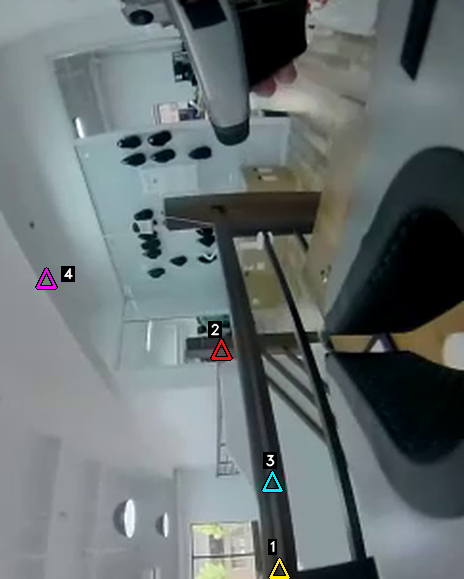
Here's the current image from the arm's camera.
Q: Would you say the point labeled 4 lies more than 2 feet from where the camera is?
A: Yes
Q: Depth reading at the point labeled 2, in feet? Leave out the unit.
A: 8.3
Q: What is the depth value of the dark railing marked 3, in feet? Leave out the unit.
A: 2.0
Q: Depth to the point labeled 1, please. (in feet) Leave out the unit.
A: 1.5
